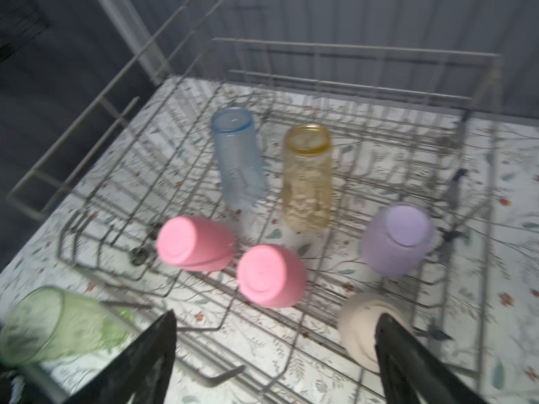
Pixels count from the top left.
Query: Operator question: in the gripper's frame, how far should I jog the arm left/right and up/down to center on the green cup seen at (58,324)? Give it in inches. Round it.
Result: Left: 11 in, then down: 7 in
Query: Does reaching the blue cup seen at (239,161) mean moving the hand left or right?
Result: Left
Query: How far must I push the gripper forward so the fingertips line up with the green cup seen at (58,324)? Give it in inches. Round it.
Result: ~5 in
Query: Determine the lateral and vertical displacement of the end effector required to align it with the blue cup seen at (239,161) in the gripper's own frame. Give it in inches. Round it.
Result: Left: 2 in, then down: 1 in
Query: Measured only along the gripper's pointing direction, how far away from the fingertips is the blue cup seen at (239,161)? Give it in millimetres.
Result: ~275 mm
